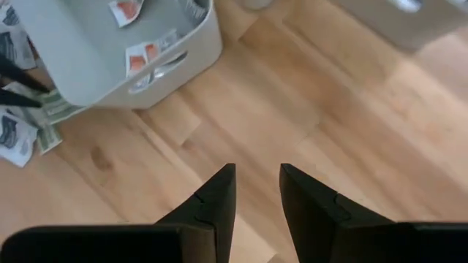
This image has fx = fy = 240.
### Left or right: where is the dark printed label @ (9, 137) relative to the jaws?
The answer is left.

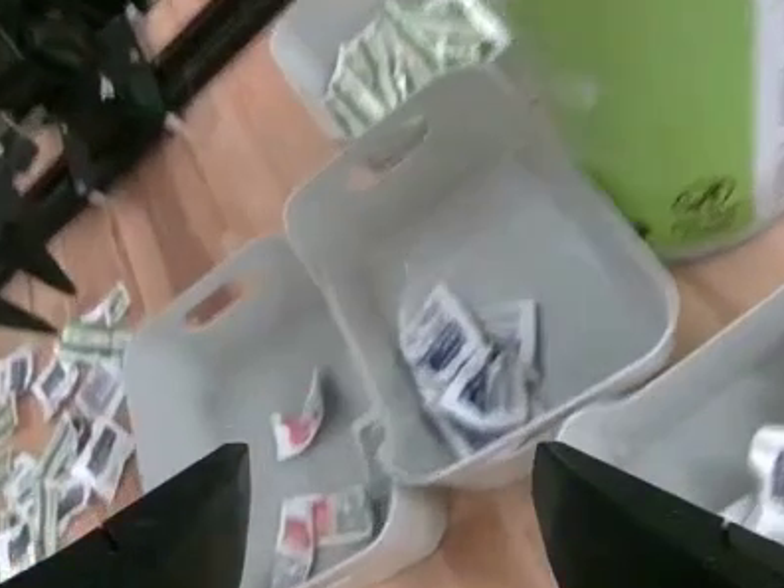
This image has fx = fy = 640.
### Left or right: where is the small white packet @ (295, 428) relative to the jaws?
The answer is left.

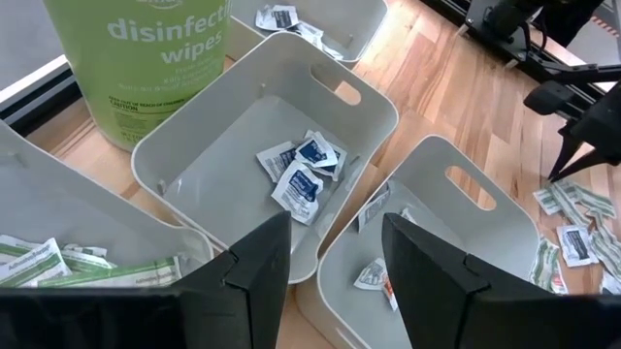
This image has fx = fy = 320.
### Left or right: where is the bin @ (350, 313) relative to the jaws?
The answer is right.

